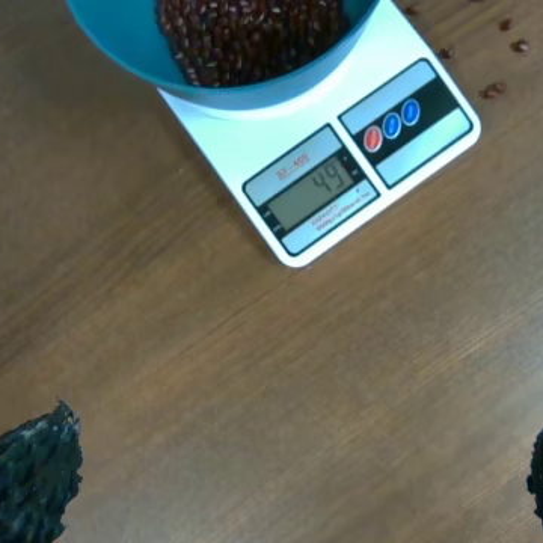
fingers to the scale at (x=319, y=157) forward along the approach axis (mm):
233
